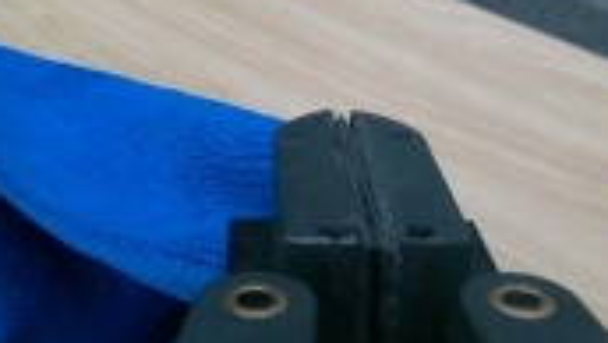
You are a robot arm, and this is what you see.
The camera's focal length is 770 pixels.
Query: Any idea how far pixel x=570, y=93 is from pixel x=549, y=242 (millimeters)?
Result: I get 115 mm.
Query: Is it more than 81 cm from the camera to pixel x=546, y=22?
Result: yes
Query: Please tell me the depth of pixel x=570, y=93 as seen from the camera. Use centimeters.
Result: 44.9 cm from the camera.
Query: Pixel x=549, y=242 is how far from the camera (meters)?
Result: Roughly 0.375 m from the viewpoint.
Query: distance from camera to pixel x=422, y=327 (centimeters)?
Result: It's 8.0 cm away.
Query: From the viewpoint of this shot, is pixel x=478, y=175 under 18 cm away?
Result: no
